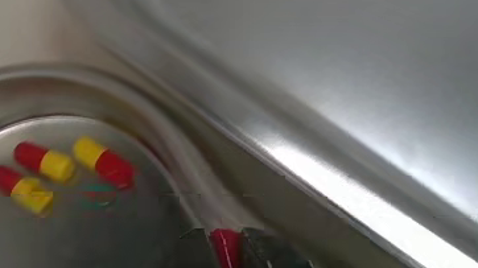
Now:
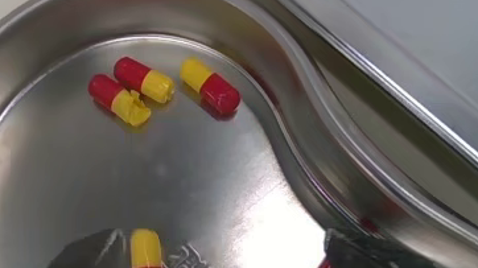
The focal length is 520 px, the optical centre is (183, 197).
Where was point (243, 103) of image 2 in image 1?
[137, 173]
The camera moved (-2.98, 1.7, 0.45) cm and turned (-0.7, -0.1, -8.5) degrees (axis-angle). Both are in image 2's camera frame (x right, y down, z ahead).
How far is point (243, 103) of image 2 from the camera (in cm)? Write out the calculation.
Same point in image 1: (137, 173)
Lens distortion: small
With the camera's turn undone = (137, 173) rotated by (0.7, 0.1, 8.5) degrees = (142, 160)
Disparity in x = 142 − 243 = -101 px
Pixels from centre = 142 − 183 = -41 px
Depth = (focal length × move right − pixels from centre × move ahead) / disparity = (520 × (-2.98) − (-41) × 0.45) / (-101) = (-1549.6 − (-18.45)) / (-101) = -1531.15 / (-101) = 15.2 cm
